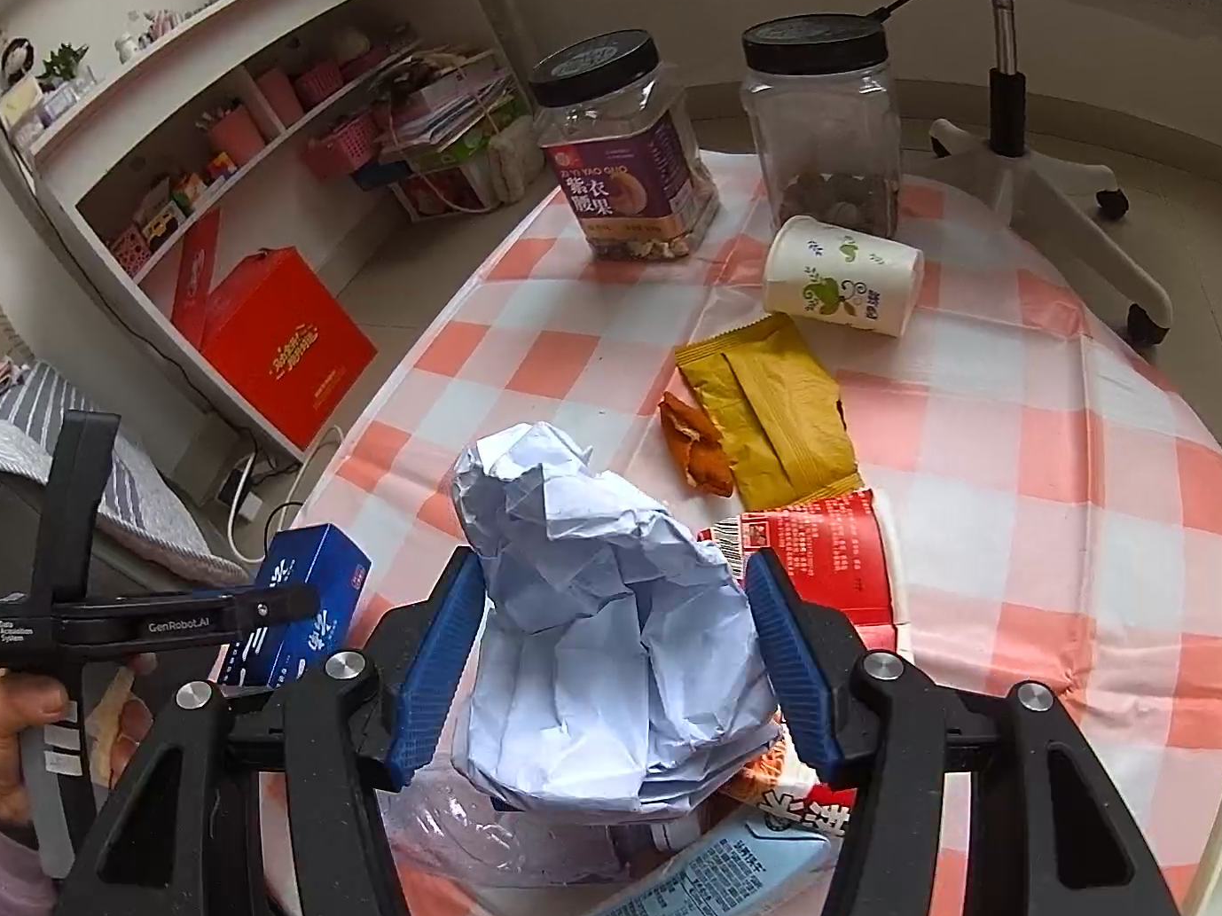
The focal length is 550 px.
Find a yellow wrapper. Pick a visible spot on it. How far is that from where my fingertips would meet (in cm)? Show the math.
Where the fingertips would meet: pixel (623, 576), depth ≈ 12.9 cm
Yellow wrapper: pixel (773, 403), depth ≈ 28.0 cm
Forward = object depth − fingertip depth = 28.0 − 12.9 = 15.1 cm
Right of the fingertips ≈ 8.0 cm
Down from the fingertips ≈ -4.8 cm
Straight-line distance = √(forward² + right² + down²) = √(15.1² + 8.0² + (-4.8)²) = 17.7 cm
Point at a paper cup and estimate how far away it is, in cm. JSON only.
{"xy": [822, 271], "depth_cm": 27.5}
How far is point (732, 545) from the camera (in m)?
0.207
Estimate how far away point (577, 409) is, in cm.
34.7
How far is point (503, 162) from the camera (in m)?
1.128
